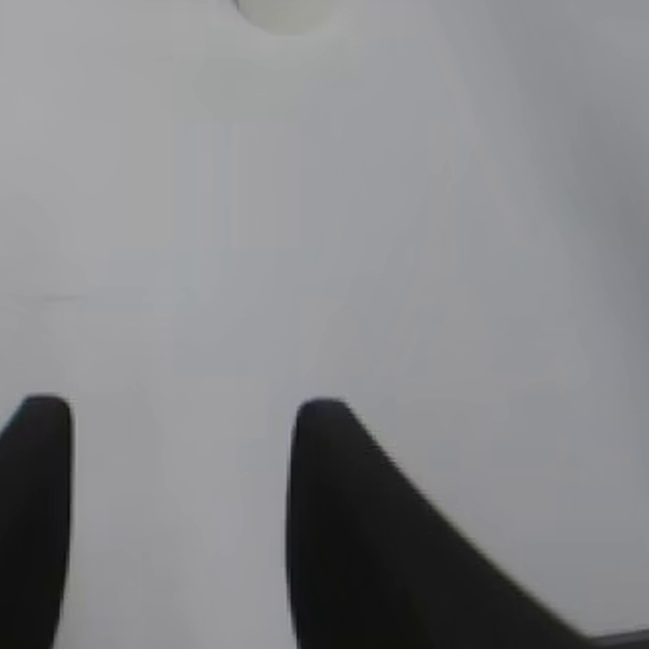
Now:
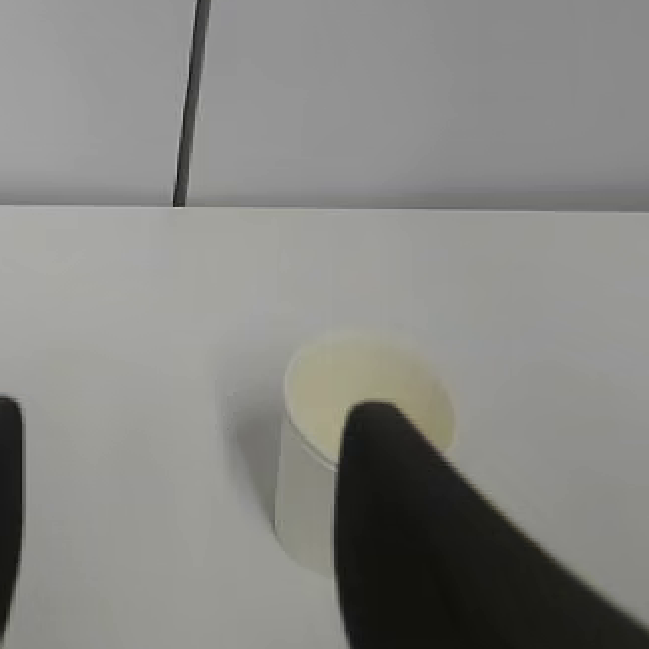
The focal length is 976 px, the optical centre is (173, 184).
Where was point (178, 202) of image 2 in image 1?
out of view
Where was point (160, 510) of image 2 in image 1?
out of view
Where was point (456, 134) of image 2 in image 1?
out of view
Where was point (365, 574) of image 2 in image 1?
on the gripper
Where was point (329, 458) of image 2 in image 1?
out of view
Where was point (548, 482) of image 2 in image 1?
out of view
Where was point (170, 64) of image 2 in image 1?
out of view
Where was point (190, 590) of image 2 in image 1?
[168, 41]
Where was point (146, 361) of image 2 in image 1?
out of view
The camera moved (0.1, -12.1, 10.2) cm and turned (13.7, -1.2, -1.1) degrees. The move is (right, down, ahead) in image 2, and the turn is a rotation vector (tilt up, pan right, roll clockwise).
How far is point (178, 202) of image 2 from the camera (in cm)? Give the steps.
Match in image 1: out of view, so can't triangulate
Depth: about 64.1 cm
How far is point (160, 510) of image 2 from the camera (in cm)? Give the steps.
Match in image 1: out of view, so can't triangulate
Depth: about 43.9 cm
